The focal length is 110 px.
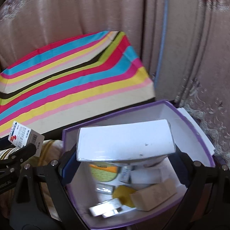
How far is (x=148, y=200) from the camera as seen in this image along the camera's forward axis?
16.6 cm

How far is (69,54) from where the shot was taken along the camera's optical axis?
0.556m

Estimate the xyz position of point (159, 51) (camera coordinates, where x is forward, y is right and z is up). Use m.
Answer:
(0.570, 0.276, 0.403)

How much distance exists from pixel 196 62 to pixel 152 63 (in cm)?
37.9

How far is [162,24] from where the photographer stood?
1.351 ft

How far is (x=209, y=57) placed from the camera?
0.455 meters

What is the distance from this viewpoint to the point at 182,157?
73mm

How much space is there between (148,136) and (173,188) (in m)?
0.217

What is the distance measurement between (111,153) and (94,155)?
1.6 centimetres

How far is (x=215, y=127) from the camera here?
59.1cm

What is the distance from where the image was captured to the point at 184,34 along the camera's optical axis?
1.580 ft

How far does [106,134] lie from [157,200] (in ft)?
0.665

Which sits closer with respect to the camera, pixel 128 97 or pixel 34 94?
pixel 128 97

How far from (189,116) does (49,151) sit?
0.492 metres

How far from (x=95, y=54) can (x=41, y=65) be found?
0.372m

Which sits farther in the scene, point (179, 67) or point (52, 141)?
point (179, 67)

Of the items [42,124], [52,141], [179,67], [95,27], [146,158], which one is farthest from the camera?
[179,67]

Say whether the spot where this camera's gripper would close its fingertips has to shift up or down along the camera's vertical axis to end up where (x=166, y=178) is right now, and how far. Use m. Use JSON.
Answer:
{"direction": "down", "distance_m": 0.117}

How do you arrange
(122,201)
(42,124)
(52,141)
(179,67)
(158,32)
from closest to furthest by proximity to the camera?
1. (122,201)
2. (52,141)
3. (42,124)
4. (158,32)
5. (179,67)

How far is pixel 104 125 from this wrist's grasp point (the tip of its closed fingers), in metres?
0.163

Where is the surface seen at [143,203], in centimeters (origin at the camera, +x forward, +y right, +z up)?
(16.1, 5.2, -18.1)

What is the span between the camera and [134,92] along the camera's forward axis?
1.089ft

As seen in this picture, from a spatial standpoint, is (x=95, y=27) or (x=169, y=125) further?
(x=95, y=27)

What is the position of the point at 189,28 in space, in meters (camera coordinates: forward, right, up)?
(0.442, 0.503, 0.604)

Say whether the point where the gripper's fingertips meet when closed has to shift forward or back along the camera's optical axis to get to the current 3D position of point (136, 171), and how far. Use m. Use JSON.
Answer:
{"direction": "forward", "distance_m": 0.110}

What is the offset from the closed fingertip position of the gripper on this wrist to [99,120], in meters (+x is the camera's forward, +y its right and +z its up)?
(0.140, -0.052, 0.018)

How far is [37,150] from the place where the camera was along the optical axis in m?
0.135
